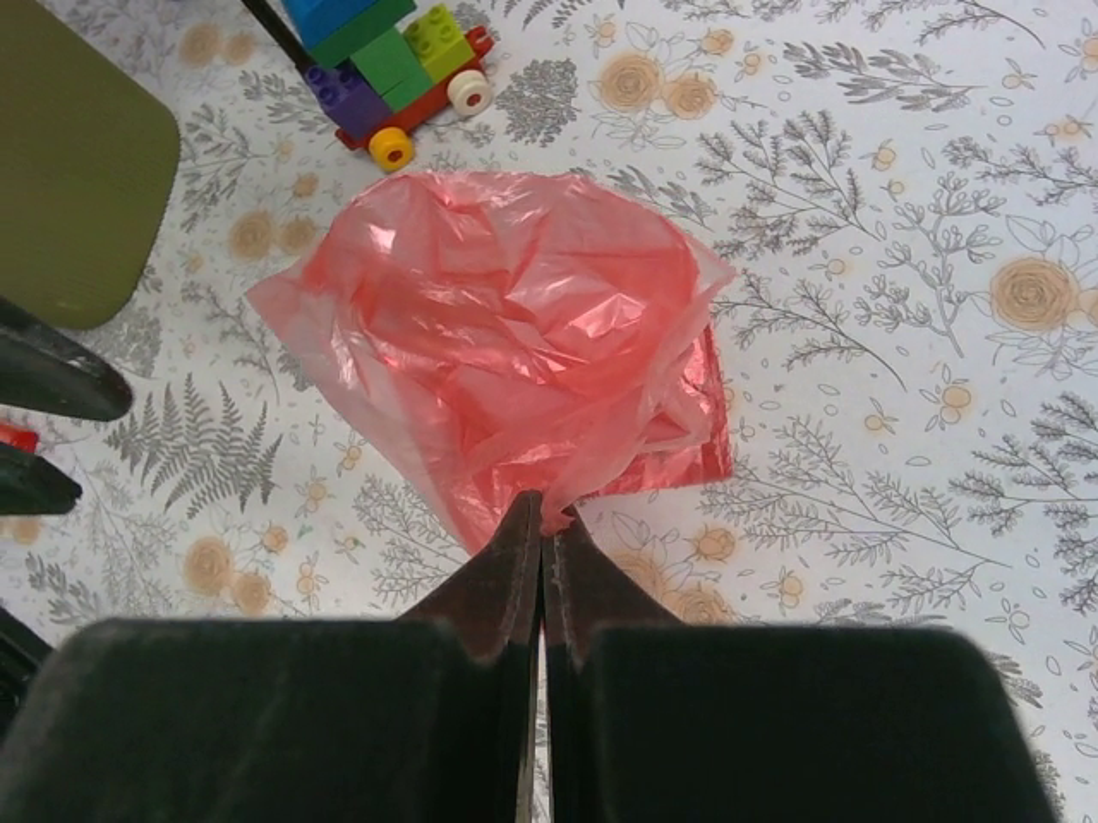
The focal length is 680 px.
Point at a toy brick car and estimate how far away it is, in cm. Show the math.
Pixel: (380, 78)
Endpoints: (309, 85), (489, 85)
Size in pixels = 489 − 309 = 180 px
True size ≈ 11.1 cm
Distance from the camera = focal length × true size ÷ size in pixels = 680 × 11.1 ÷ 180 = 41.9 cm
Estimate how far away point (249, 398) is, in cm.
47.1
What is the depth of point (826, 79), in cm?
39.2
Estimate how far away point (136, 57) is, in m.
0.55
